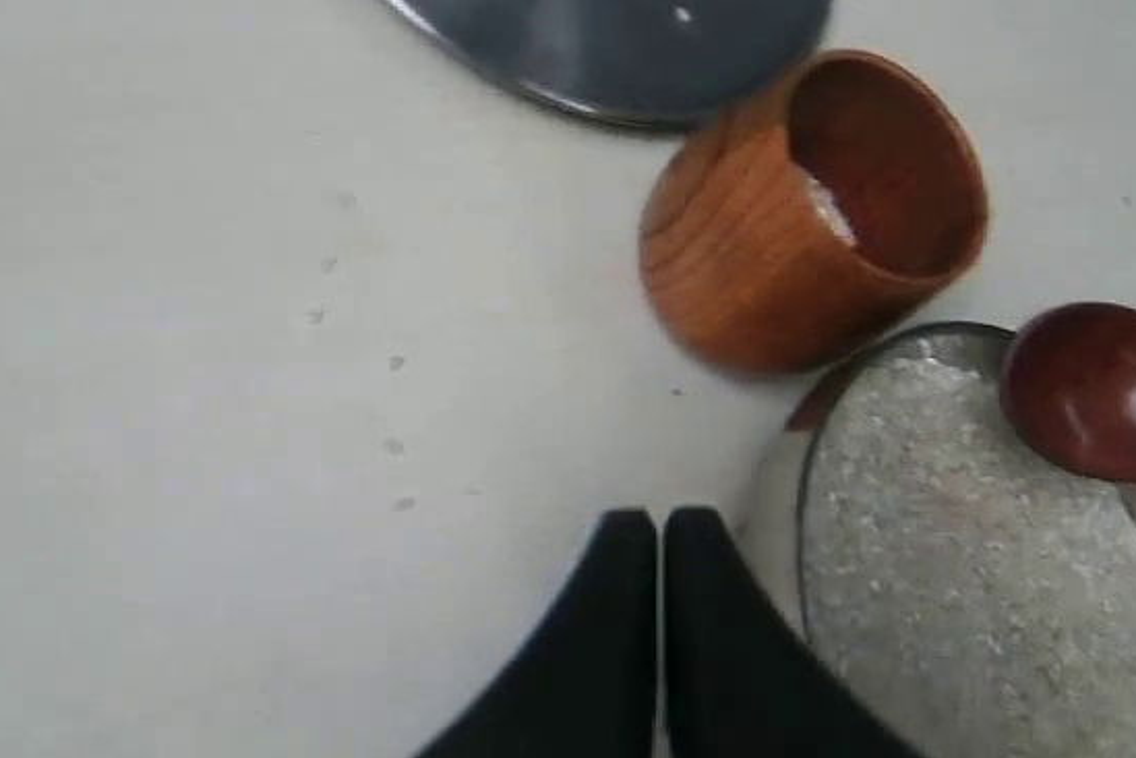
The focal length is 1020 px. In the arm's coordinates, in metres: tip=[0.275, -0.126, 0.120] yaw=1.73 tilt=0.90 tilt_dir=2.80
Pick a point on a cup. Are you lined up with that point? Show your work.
Cup: at (839, 253)
Where the gripper would land if it went straight down: (346, 663)
Offset right in the image ≈ 0.080 m
Offset up in the image ≈ 0.085 m
Image right, in the arm's axes = (cos(yaw), sin(yaw)) = (cos(1.73), sin(1.73)) = (-0.159, 0.987)
Image up, in the arm's axes = (-sin(yaw), cos(yaw)) = (-0.987, -0.159)
Move = offset right · image right + offset up · image up = 0.080 · (-0.159, 0.987) + 0.085 · (-0.987, -0.159) = (-0.097, 0.065) m
Goal = tip + move = (0.275, -0.126) + (-0.097, 0.065) = (0.178, -0.061) m
Distance to move = √((-0.097)² + 0.065²) = 0.117 m
Lined up (within 0.02 m)? 0.117 ≥ 0.02, so no
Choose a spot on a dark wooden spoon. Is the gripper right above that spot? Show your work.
Dark wooden spoon: at (1110, 392)
Where the gripper would land if it went straight down: (346, 663)
Offset right in the image ≈ 0.152 m
Offset up in the image ≈ 0.063 m
Image right, in the arm's axes = (cos(yaw), sin(yaw)) = (cos(1.73), sin(1.73)) = (-0.159, 0.987)
Image up, in the arm's axes = (-sin(yaw), cos(yaw)) = (-0.987, -0.159)
Move = offset right · image right + offset up · image up = 0.152 · (-0.159, 0.987) + 0.063 · (-0.987, -0.159) = (-0.086, 0.140) m
Goal = tip + move = (0.275, -0.126) + (-0.086, 0.140) = (0.189, 0.014) m
Distance to move = √((-0.086)² + 0.140²) = 0.164 m
Lined up (within 0.02 m)? 0.164 ≥ 0.02, so no
